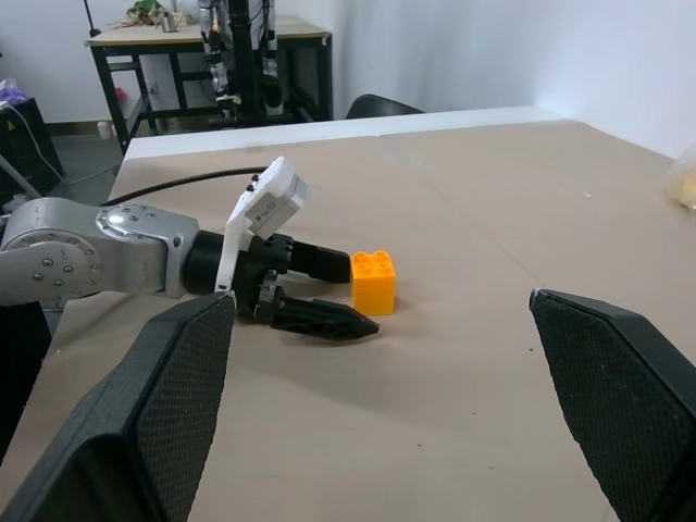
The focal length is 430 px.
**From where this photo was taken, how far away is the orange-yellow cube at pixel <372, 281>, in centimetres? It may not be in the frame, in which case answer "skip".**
about 30.8 cm

